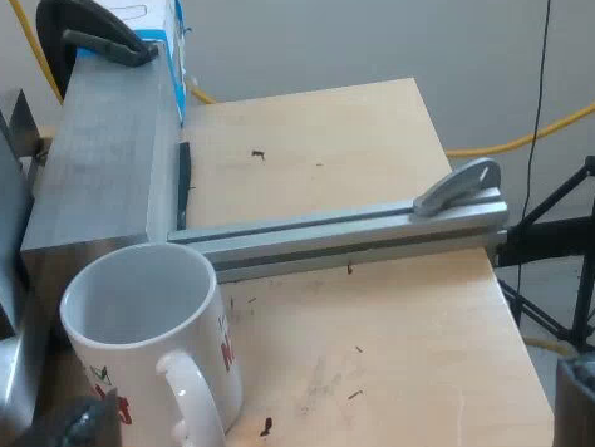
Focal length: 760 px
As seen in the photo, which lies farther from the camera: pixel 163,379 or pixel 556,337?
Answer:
pixel 556,337
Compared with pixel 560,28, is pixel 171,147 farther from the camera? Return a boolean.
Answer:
false
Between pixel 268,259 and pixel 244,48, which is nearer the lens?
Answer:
pixel 268,259
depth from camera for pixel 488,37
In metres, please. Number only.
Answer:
1.25
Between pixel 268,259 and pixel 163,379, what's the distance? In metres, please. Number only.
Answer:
0.16
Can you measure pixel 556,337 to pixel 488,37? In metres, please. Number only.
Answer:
0.56
